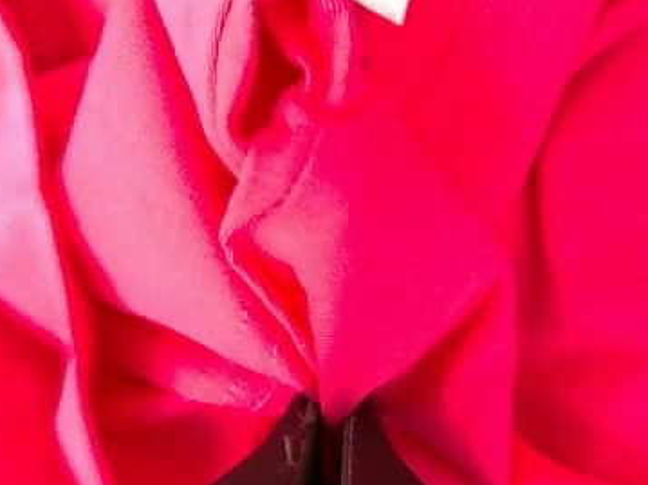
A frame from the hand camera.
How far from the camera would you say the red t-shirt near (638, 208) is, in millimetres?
~142 mm

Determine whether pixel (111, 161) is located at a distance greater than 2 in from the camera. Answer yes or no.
Yes

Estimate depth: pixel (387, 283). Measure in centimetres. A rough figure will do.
~12 cm

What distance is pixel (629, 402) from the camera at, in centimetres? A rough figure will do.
~15 cm

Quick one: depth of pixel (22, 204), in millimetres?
~149 mm

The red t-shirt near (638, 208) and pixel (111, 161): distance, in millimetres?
~104 mm

